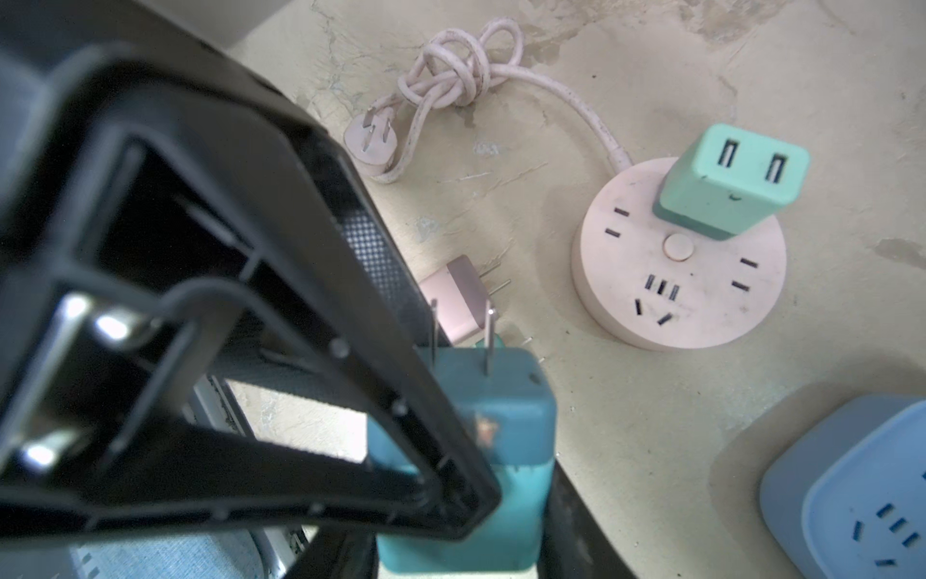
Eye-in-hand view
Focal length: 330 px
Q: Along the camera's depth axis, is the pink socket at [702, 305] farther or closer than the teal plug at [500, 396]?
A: farther
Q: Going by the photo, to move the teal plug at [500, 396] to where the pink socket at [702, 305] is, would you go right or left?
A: right
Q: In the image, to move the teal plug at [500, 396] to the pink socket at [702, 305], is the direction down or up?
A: up
